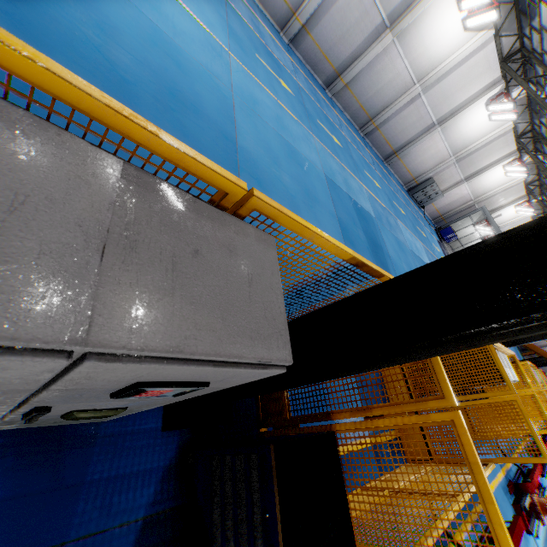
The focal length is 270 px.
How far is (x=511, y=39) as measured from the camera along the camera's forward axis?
1535 centimetres

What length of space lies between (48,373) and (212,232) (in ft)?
2.02

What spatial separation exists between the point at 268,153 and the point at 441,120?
61.6 ft

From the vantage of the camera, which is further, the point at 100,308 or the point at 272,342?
the point at 272,342

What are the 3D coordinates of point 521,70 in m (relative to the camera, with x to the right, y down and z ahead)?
(14.01, -11.46, 15.44)

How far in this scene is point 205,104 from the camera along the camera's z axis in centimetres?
573

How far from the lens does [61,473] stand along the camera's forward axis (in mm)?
2029

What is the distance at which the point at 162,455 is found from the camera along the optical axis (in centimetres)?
254

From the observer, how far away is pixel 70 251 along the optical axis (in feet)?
2.11

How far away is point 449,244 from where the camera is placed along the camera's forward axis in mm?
30672

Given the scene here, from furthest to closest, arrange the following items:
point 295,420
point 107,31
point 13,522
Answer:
point 107,31 > point 295,420 > point 13,522

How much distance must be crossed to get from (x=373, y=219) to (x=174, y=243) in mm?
12102

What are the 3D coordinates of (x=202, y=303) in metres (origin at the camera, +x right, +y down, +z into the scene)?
(-0.22, 0.09, 0.85)

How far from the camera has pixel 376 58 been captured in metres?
15.4

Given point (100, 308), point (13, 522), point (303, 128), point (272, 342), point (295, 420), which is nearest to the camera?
point (100, 308)

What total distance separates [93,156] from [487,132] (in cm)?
2780

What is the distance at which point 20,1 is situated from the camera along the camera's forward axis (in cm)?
350

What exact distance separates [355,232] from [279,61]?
330 inches

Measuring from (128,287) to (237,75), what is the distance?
8875mm

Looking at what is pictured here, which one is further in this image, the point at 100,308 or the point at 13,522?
the point at 13,522

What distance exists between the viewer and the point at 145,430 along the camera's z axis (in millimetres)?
2525

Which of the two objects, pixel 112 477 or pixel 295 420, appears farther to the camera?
pixel 295 420

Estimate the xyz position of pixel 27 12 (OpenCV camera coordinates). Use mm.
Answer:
(-3152, -3349, 3508)
